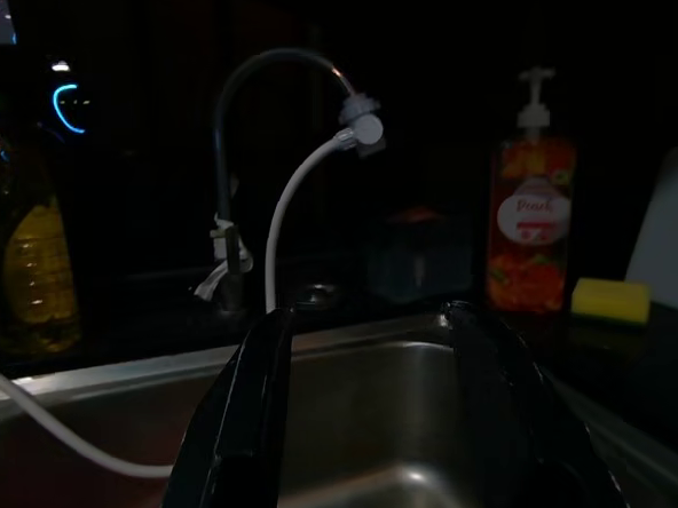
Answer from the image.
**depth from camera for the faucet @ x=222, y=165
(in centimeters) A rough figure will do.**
approx. 49 cm

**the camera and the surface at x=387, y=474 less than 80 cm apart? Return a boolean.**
true

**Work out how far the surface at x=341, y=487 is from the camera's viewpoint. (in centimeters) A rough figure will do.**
approx. 53 cm

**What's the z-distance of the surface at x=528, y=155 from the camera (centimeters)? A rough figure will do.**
approx. 49 cm

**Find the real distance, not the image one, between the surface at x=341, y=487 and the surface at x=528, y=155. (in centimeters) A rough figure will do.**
approx. 43 cm

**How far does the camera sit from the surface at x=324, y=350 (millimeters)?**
approx. 518 mm

